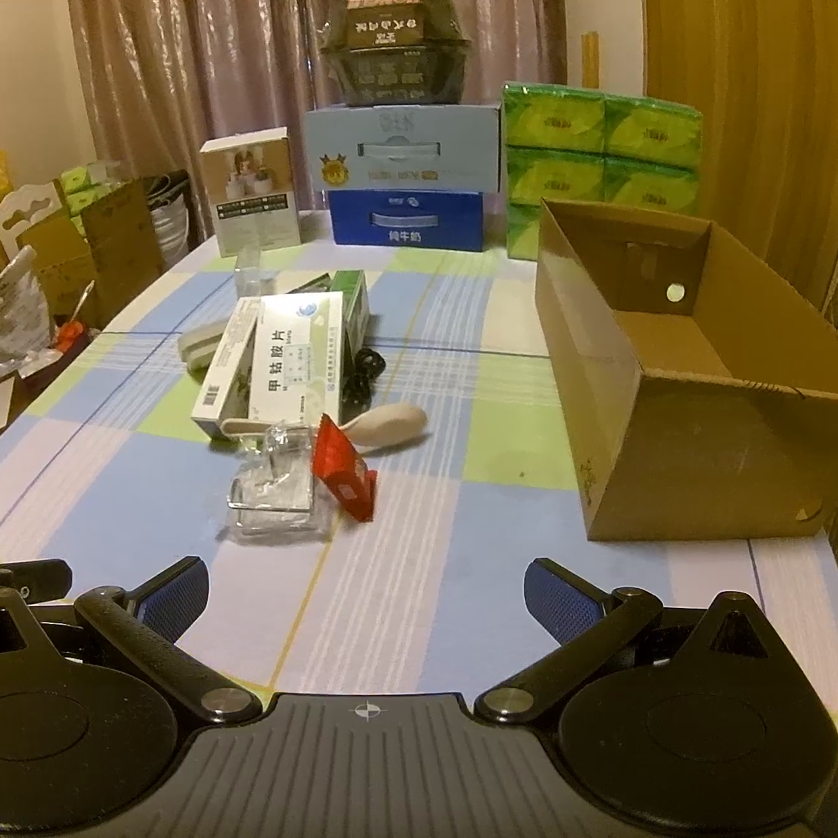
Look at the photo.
Question: Want the open cardboard box located at (691,399) farther from the image centre? Push it from which side, right or left?
Answer: left

Question: Measuring sideways from the open cardboard box located at (691,399), which edge of the frame, left or right, could a ruler reach only in the longest distance?
Answer: left

Question: Would the centre of the photo get closer to the beige carton located at (251,189) if the beige carton located at (251,189) were nudged slightly rightward?
Answer: yes

Question: To move the beige carton located at (251,189) closer to the middle of the picture, which way would it have to go, right or left?
Answer: right

